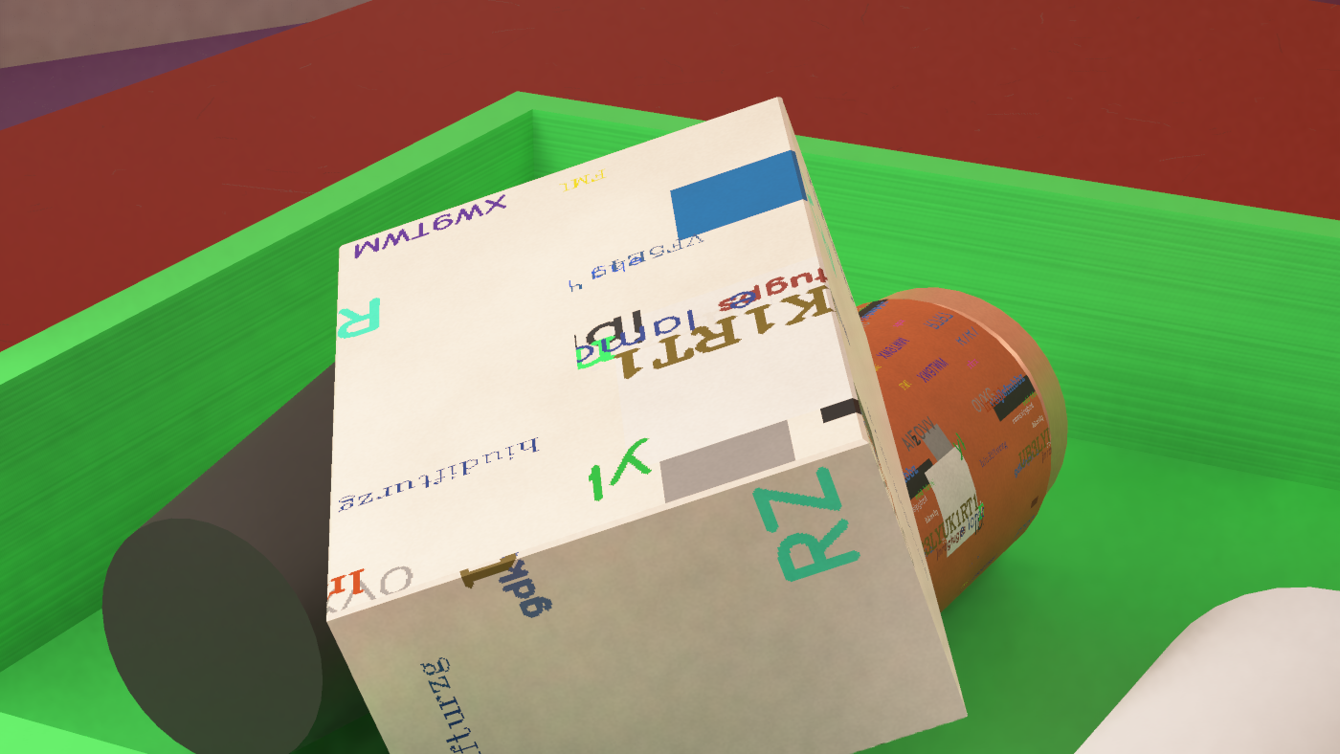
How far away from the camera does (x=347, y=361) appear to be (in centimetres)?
64.1

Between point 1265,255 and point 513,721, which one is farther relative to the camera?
point 1265,255

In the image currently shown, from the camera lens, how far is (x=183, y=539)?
68.9 centimetres

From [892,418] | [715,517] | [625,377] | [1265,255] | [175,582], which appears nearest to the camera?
[715,517]

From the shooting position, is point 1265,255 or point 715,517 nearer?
point 715,517

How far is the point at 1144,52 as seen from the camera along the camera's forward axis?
126.8 cm

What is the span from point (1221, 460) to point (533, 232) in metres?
0.290

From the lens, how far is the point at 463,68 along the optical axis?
125.5 centimetres

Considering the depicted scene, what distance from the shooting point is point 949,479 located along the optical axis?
2.454ft

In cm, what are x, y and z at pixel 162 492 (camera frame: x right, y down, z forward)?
(-13.1, 3.0, 82.2)

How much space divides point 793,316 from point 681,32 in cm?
71.5

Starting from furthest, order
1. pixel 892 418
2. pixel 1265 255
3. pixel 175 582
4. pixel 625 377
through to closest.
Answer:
pixel 1265 255
pixel 892 418
pixel 175 582
pixel 625 377

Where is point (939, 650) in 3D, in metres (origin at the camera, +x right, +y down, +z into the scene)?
(0.049, 0.049, 0.575)

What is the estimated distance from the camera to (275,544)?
68.3 cm

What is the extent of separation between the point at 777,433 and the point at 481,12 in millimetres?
788

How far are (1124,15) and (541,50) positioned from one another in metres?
0.243

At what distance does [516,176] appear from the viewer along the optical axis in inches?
37.51

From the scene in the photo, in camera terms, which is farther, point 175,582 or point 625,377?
point 175,582

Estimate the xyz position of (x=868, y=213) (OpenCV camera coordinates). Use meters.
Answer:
(0.057, -0.047, 0.910)

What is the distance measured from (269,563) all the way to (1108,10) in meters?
0.725

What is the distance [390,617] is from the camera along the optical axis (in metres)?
0.563

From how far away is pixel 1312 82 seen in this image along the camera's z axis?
1.228m

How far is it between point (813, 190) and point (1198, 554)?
20.4cm
